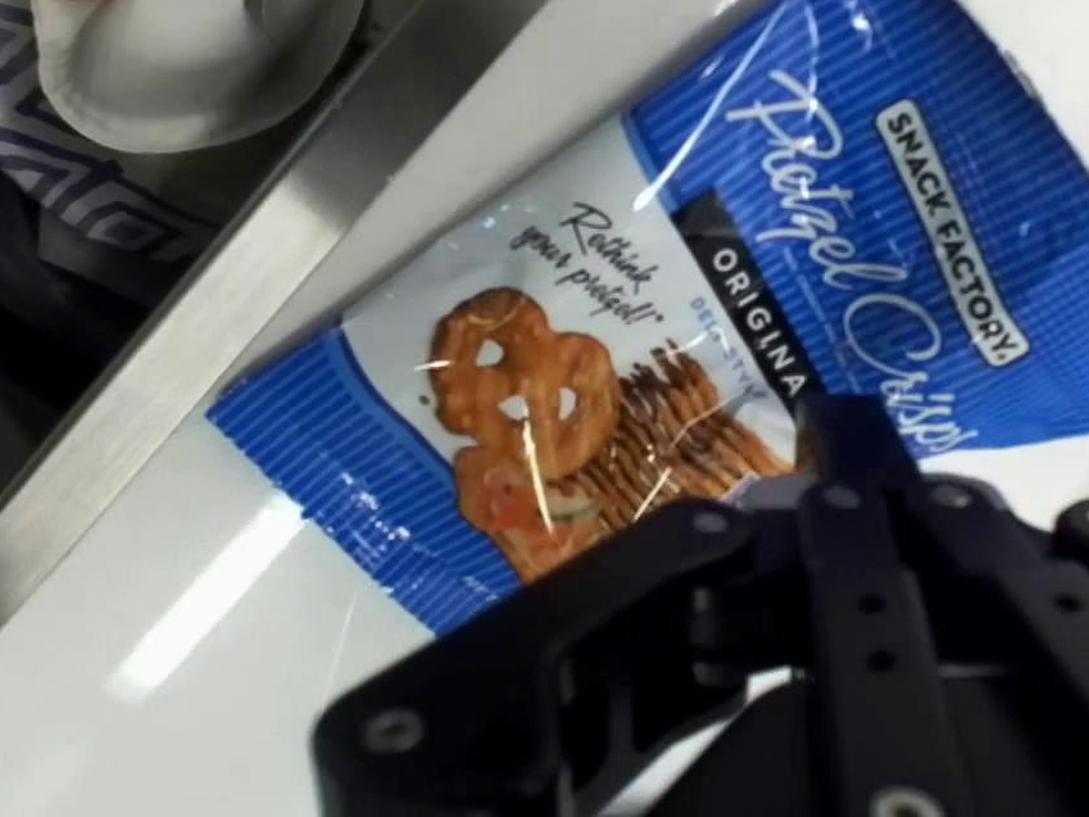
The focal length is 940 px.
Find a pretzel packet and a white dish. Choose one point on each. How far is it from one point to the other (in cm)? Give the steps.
Pretzel packet: at (822, 228), depth ≈ 19.5 cm
White dish: at (190, 55), depth ≈ 30.5 cm
Difference across the image ≈ 19.9 cm
Depth difference = 30.5 - 19.5 = 11.0 cm
Straight-line distance = sqrt(difference across the image^2 + depth difference^2) = sqrt(19.9^2 + 11.0^2) = 22.7 cm
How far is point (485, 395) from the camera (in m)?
0.20
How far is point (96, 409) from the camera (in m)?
0.20
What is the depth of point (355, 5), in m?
0.34
